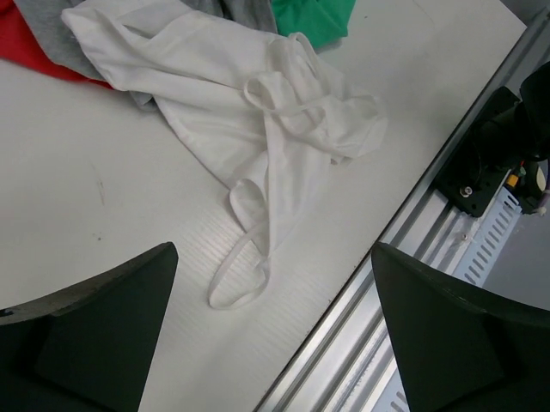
The spot at pixel (299, 177) lies at roughly 13.4 inches from the camera.
Judging by eye, the spot at pixel (130, 197) is 12.2 inches from the camera.
The depth of the spot at pixel (314, 51) is 15.8 inches.
The spot at pixel (143, 27) is at a depth of 10.9 inches.
